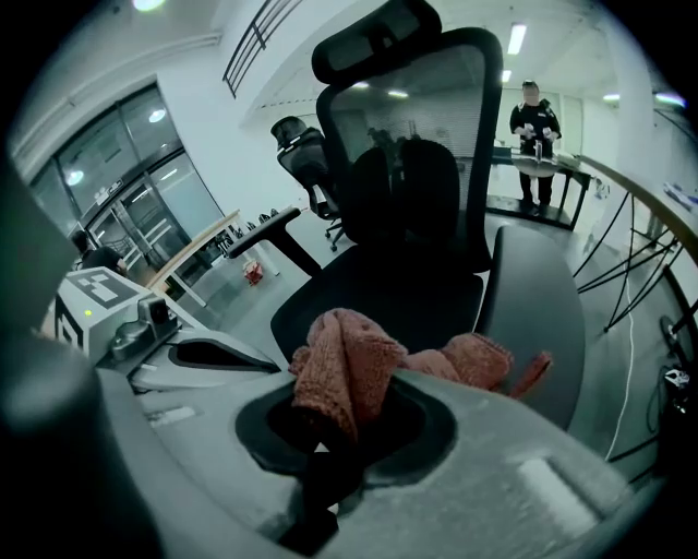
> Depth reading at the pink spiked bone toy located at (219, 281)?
No pink spiked bone toy in view, so I can't say.
